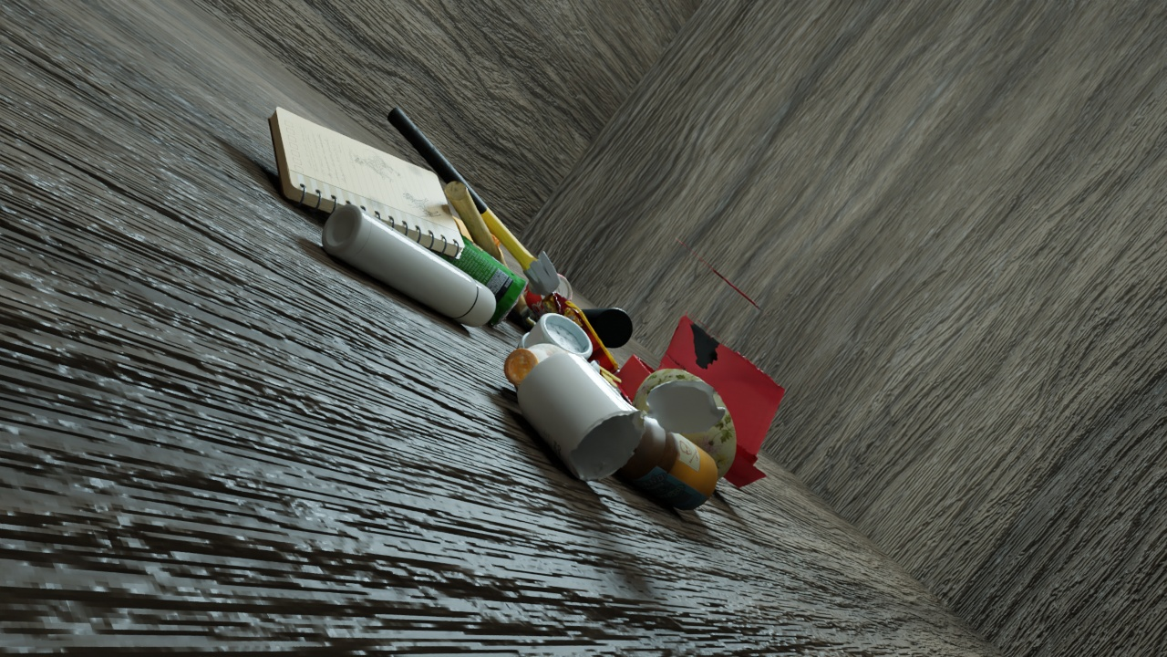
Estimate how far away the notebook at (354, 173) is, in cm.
97.8
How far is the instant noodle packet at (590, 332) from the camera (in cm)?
122.0
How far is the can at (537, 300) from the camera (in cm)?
131.6
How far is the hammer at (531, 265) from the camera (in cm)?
113.4
